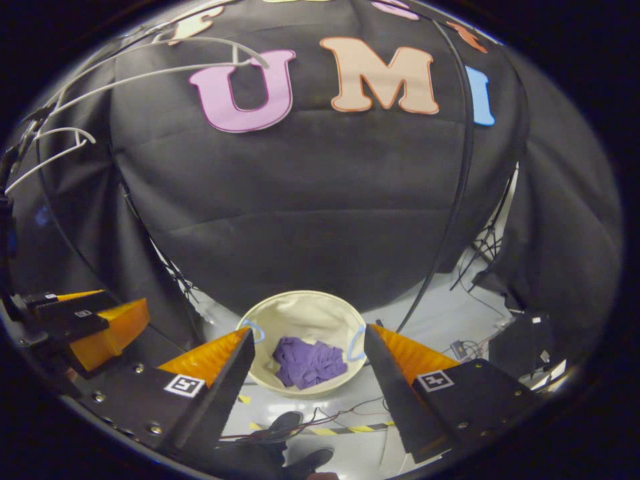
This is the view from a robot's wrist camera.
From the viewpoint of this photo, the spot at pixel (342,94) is 459 mm away.
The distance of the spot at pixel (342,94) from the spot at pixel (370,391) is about 1241 mm.
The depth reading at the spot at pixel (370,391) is 706 mm.
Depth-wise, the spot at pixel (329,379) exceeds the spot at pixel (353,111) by 111 mm.
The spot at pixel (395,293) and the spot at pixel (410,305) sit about 196 mm from each other.
